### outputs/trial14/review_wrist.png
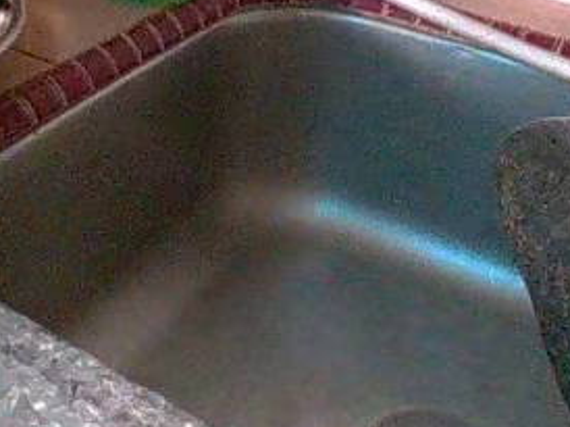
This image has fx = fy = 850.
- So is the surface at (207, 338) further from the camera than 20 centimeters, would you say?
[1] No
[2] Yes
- [2] Yes
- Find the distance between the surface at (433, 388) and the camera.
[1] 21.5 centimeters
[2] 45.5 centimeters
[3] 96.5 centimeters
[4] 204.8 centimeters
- [2] 45.5 centimeters
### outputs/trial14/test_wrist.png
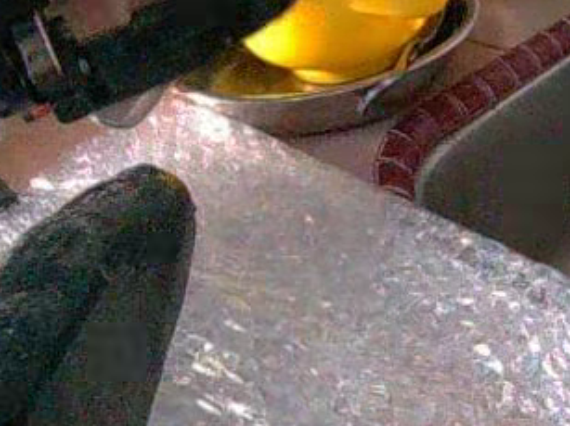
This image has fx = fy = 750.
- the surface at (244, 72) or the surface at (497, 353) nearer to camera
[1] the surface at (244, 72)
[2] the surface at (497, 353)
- [2] the surface at (497, 353)
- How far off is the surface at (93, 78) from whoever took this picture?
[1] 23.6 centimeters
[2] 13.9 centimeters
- [1] 23.6 centimeters
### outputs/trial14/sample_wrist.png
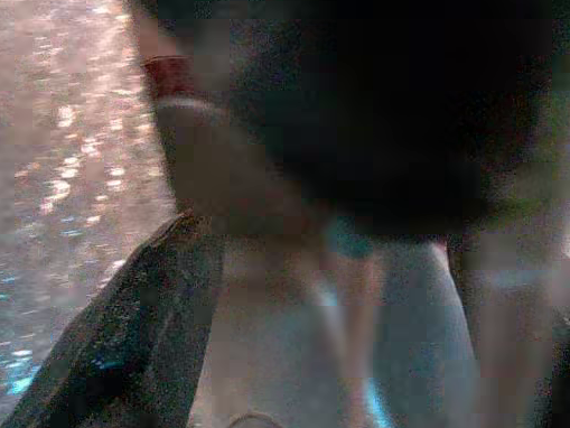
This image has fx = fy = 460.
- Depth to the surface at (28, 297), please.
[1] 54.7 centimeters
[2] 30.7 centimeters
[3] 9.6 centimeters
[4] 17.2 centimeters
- [3] 9.6 centimeters
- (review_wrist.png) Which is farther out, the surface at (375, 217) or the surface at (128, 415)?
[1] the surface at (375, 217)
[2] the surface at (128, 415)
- [1] the surface at (375, 217)
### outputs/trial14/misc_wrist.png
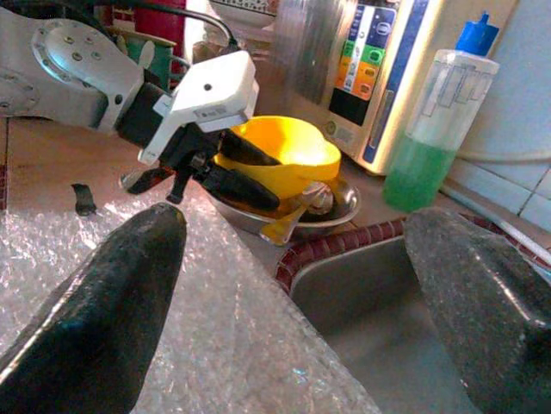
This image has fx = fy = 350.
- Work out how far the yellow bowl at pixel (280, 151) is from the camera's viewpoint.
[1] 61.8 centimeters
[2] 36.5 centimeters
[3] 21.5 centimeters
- [2] 36.5 centimeters
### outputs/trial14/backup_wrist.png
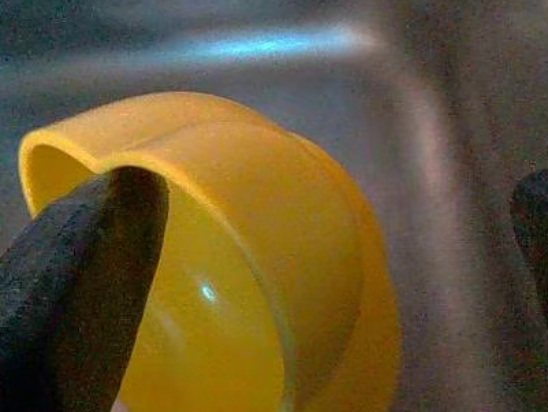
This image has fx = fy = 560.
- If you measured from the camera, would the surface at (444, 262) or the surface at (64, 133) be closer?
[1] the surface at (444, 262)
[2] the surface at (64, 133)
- [2] the surface at (64, 133)
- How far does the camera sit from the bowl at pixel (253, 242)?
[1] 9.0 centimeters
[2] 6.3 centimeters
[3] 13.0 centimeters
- [1] 9.0 centimeters
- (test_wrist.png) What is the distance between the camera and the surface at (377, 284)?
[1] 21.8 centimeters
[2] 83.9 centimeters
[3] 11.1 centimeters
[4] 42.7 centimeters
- [1] 21.8 centimeters
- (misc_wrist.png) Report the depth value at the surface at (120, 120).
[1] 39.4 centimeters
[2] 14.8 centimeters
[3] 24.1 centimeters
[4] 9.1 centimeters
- [3] 24.1 centimeters
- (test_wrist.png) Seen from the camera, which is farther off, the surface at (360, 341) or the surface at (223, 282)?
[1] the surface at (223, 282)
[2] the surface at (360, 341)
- [1] the surface at (223, 282)
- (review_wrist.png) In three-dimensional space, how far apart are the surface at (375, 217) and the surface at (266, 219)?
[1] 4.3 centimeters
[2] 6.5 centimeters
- [2] 6.5 centimeters
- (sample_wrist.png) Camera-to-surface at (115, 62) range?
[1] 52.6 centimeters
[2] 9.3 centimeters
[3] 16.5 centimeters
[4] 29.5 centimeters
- [3] 16.5 centimeters
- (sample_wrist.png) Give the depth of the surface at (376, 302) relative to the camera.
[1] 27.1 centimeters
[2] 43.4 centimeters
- [2] 43.4 centimeters
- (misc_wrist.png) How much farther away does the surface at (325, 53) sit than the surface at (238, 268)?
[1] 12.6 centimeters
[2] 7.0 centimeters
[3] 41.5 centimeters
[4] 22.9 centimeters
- [4] 22.9 centimeters
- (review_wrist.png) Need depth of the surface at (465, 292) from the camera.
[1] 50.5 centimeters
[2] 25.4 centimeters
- [1] 50.5 centimeters
